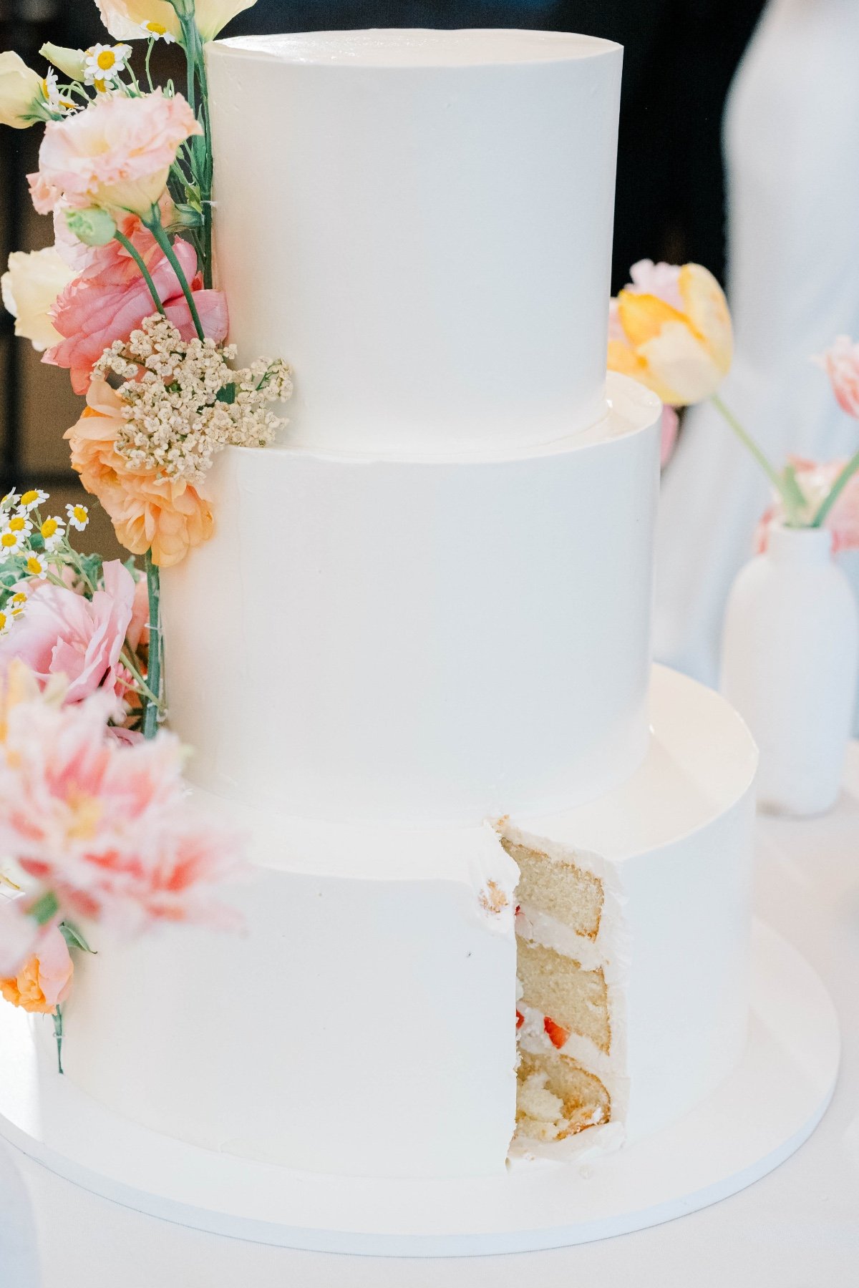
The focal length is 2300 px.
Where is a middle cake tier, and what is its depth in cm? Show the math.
Location: (421, 627)
Opposite edges: (170, 689), (649, 573)
Size in pixels = sqrt((649 - 170)^2 + (689 - 573)^2) = 493 px
True size: about 18.5 cm
Distance from the camera = focal length * true size / size in pixels = 2300 * 18.5 / 493 = 86.3 cm
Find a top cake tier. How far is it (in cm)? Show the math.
Location: (419, 231)
Opposite edges: (341, 33), (507, 451)
Size in pixels = sqrt((507 - 341)^2 + (451 - 33)^2) = 450 px
True size: about 16.3 cm
Distance from the camera = focal length * true size / size in pixels = 2300 * 16.3 / 450 = 83.3 cm
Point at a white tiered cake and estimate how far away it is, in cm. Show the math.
Location: (437, 650)
Opposite edges: (429, 31), (437, 1175)
Size in pixels = sqrt((437 - 429)^2 + (1175 - 31)^2) = 1144 px
True size: about 42.8 cm
Distance from the camera = focal length * true size / size in pixels = 2300 * 42.8 / 1144 = 86.0 cm
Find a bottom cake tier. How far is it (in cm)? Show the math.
Location: (449, 977)
Opposite edges: (79, 1085), (749, 889)
Size in pixels = sqrt((749 - 79)^2 + (1085 - 889)^2) = 698 px
True size: about 26.6 cm
Distance from the camera = focal length * true size / size in pixels = 2300 * 26.6 / 698 = 87.7 cm
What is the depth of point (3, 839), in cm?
65.9
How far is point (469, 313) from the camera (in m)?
0.836
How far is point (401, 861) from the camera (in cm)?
85.1
